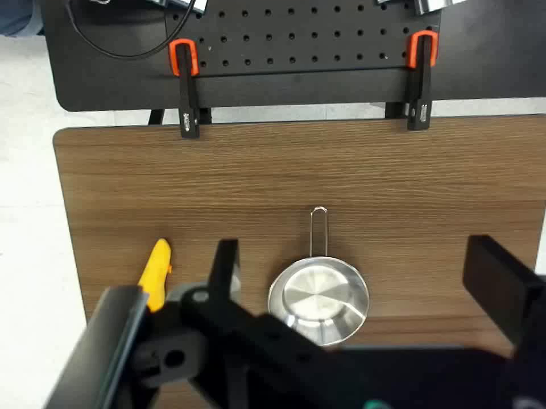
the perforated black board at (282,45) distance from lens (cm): 46.8
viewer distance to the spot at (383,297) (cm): 58.0
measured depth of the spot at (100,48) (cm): 47.1
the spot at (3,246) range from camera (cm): 133.7
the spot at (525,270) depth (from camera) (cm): 13.0
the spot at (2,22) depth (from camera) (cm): 85.6
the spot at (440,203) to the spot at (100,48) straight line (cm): 44.7
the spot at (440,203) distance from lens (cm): 53.2
